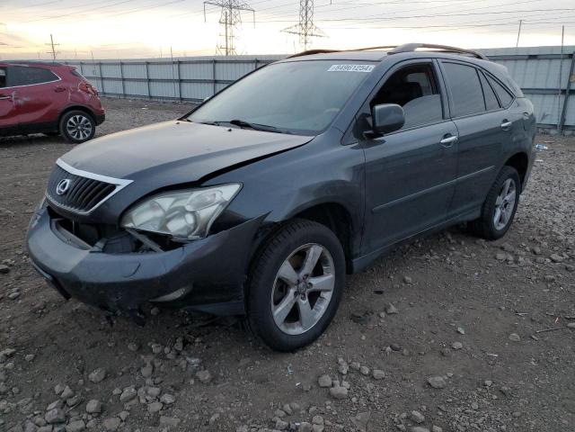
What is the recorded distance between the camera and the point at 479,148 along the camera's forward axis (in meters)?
3.98

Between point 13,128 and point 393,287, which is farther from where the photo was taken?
point 13,128

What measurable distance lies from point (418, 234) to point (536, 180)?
485cm

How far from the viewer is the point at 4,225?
4.84 m

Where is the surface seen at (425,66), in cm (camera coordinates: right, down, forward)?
(106, -115, 363)

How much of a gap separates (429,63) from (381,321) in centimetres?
201

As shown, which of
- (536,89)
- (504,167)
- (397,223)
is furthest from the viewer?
(536,89)

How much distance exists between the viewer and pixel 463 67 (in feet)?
13.3

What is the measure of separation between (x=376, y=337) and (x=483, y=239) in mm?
2204

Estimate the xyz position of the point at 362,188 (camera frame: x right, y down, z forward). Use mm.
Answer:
(472, -172, 2963)

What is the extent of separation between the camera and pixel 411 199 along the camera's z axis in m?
3.38

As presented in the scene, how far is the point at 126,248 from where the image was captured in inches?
92.5

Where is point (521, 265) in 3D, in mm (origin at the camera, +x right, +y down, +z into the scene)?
(2059, 439, 4145)

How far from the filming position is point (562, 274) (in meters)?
3.98

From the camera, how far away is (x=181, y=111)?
65.5ft

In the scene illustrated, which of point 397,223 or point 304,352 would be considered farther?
point 397,223

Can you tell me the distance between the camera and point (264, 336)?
2604 mm

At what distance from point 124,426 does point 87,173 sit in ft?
4.31

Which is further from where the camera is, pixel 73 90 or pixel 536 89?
pixel 536 89

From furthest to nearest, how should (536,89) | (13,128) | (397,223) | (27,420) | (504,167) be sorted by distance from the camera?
(536,89) > (13,128) > (504,167) > (397,223) > (27,420)

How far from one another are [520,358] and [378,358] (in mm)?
865

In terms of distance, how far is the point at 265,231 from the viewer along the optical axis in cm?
246

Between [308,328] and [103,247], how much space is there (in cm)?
126
